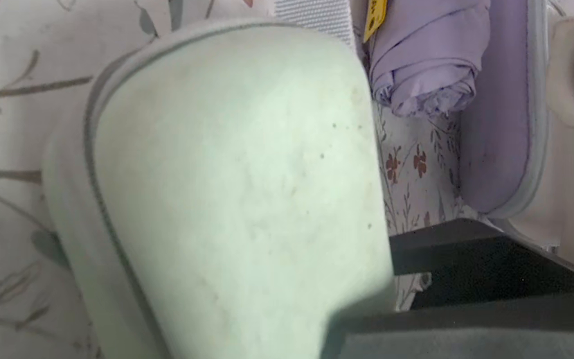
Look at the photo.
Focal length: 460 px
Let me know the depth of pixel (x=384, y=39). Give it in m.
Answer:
roughly 0.197 m
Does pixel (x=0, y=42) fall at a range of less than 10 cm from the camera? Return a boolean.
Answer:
true
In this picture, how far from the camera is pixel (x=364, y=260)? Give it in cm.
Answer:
roughly 11.4 cm
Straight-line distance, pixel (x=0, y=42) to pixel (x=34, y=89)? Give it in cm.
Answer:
roughly 1.0 cm
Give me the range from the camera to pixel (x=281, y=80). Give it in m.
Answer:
roughly 0.089 m
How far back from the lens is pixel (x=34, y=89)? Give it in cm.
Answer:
roughly 8.5 cm
